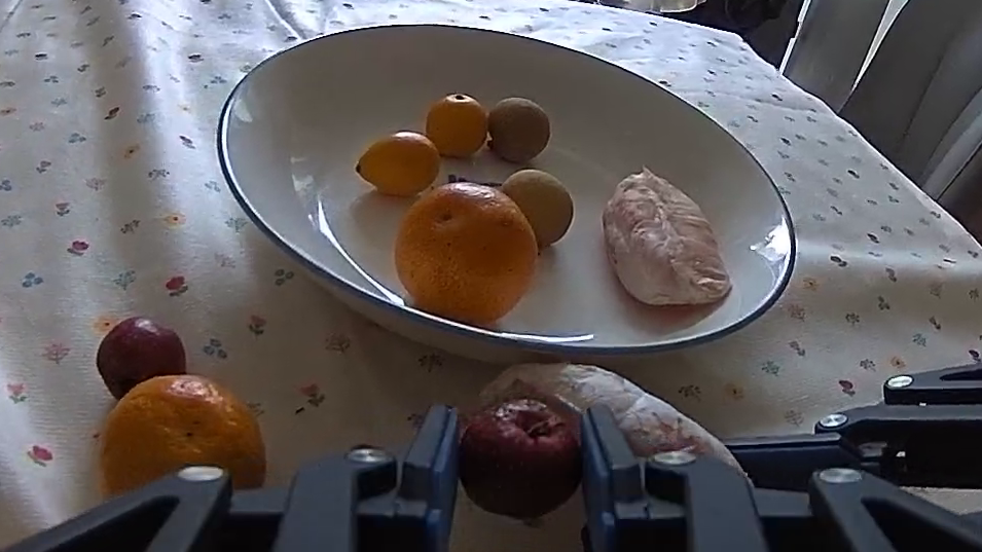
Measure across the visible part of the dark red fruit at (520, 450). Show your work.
Real span: about 2.2 cm
Opposite edges: (520, 400), (520, 518)
Apparent span = 518 - 400 = 118 px
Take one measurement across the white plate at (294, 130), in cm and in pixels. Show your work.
Real span: about 19.5 cm
Opposite edges: (221, 117), (786, 278)
Apparent span = sqrt((786 - 221)^2 + (278 - 117)^2) = 587 px
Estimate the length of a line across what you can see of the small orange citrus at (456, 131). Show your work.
Real span: about 2.6 cm
Opposite edges: (456, 94), (456, 156)
Apparent span = 156 - 94 = 62 px
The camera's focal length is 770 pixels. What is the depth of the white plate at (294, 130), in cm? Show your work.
Depth = focal length * real span / apparent span = 770 * 19.5 / 587 = 25.6 cm
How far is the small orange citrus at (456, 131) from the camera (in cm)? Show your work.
Depth = focal length * real span / apparent span = 770 * 2.6 / 62 = 32.3 cm
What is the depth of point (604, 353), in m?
0.19
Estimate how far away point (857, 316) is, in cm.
29.9
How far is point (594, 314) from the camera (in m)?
0.26
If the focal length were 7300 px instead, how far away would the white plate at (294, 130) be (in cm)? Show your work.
Depth = focal length * real span / apparent span = 7300 * 19.5 / 587 = 242.5 cm
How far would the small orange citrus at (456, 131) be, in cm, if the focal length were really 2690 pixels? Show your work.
Depth = focal length * real span / apparent span = 2690 * 2.6 / 62 = 112.8 cm
